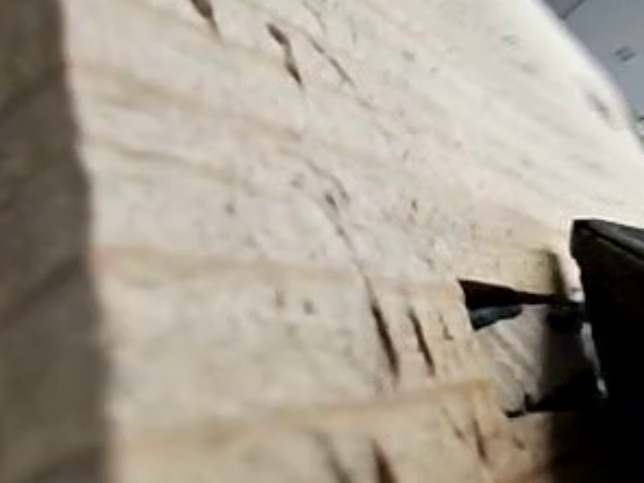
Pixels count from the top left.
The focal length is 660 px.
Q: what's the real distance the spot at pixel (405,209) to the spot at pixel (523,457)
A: 28mm.
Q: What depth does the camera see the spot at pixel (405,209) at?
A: 70mm.
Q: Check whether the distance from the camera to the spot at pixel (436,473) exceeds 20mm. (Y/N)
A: Y.
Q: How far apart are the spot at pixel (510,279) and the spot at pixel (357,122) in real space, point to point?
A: 30mm.
